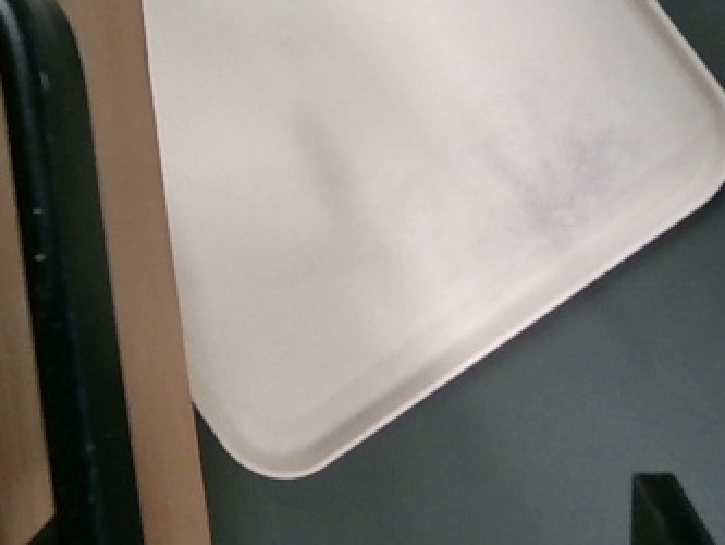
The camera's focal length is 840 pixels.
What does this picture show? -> A pale, empty tray with rounded corners lies on a dark surface, next to a light brown strip and a black, curved frame.
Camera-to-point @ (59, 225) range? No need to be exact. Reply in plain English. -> Depth: 12 cm.
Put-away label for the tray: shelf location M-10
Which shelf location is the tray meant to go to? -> The tray should go to shelf location M-10.
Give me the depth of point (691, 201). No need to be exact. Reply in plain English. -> Its depth is about 34 cm.
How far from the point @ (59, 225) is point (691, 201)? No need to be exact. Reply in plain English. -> Just about 29 cm.
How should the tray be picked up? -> Grip it by its raised rim and keep it level as you lift.
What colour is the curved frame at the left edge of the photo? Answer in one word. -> Black
